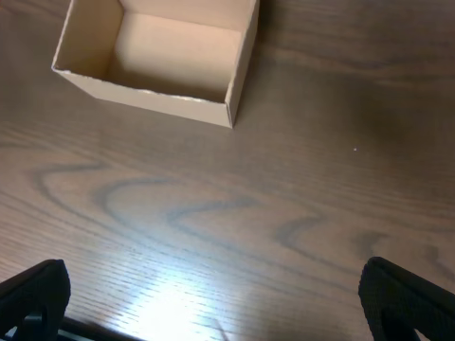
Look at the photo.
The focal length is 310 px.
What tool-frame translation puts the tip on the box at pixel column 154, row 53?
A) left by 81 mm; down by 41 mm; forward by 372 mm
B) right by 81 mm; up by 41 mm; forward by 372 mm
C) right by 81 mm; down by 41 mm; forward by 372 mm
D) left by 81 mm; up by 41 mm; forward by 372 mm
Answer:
D
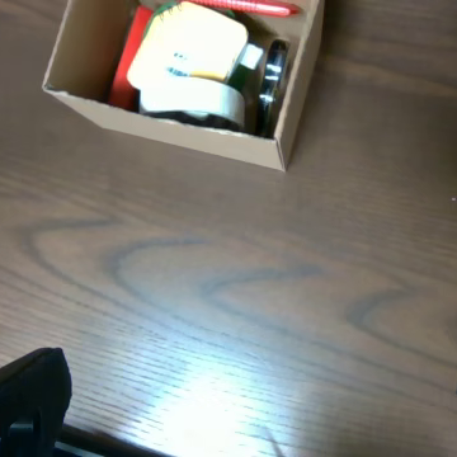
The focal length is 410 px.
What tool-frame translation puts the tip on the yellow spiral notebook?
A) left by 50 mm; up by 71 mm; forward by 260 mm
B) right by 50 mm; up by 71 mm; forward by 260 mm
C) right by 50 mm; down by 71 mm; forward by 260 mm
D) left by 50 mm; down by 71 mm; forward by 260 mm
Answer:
A
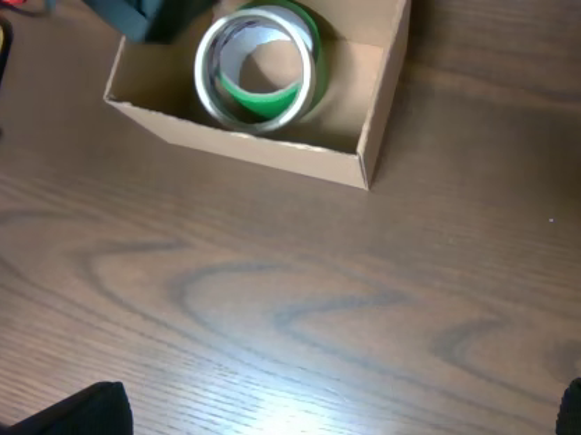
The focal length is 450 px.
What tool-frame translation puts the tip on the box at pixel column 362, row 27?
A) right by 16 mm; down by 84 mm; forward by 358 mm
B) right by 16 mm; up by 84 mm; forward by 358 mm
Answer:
B
